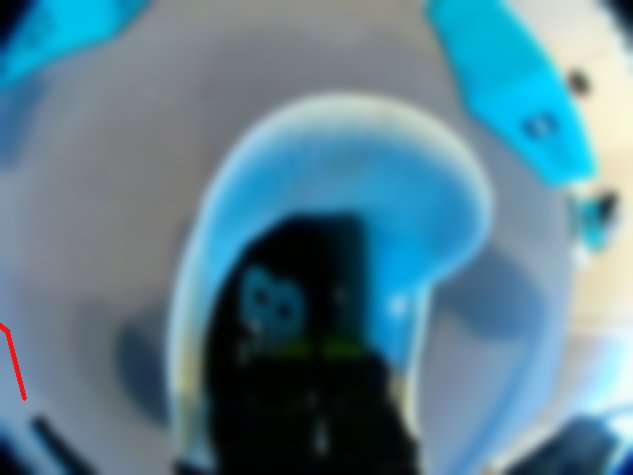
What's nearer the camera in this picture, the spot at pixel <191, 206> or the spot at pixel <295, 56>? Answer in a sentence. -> In this photo, of the spot at pixel <191, 206> and the spot at pixel <295, 56>, the one closer to the camera is the spot at pixel <191, 206>.
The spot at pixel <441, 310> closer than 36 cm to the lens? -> Yes.
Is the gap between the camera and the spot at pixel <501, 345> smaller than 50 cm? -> Yes.
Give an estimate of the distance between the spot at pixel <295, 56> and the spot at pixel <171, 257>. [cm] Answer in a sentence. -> The vector from the spot at pixel <295, 56> to the spot at pixel <171, 257> has a length of 17.5 cm.
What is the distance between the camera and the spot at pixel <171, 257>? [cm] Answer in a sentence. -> From where the picture was taken, the spot at pixel <171, 257> is about 11.6 cm away.
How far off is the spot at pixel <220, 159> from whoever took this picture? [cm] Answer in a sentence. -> The spot at pixel <220, 159> is at a depth of 12.9 cm.
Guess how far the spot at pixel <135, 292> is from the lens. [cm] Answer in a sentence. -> The camera is separated from the spot at pixel <135, 292> by 10.6 cm.
